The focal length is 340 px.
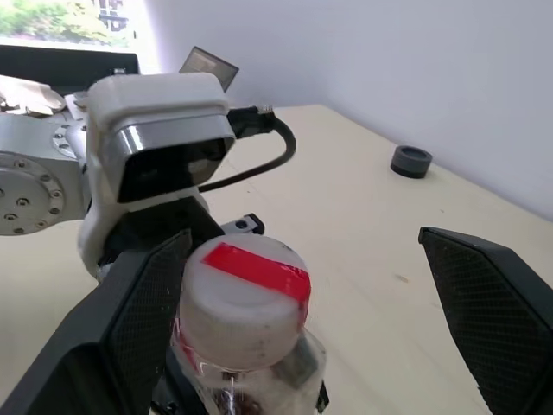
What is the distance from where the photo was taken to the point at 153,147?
4.37 inches

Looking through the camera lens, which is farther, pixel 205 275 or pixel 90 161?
pixel 90 161

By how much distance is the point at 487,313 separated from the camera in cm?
7.3

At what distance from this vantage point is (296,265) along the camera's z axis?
10.5 cm

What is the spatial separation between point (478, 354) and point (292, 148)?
140mm

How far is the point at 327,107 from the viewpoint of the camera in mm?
903

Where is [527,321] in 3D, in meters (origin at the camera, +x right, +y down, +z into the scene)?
(0.046, 0.021, 0.062)

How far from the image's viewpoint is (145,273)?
7.3cm

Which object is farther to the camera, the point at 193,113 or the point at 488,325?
the point at 193,113

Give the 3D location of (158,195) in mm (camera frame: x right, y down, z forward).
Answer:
(-52, -6, 154)

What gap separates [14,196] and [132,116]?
0.12 metres

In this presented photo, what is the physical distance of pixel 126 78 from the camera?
0.376 feet

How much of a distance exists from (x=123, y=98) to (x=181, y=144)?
2.3 cm

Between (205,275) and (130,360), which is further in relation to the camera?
(205,275)

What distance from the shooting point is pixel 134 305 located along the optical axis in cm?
6.6

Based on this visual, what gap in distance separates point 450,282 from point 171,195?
0.12 metres

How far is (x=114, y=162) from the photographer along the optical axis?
0.12m

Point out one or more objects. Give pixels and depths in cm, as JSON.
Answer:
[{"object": "white cap", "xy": [246, 298], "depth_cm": 9.5}]
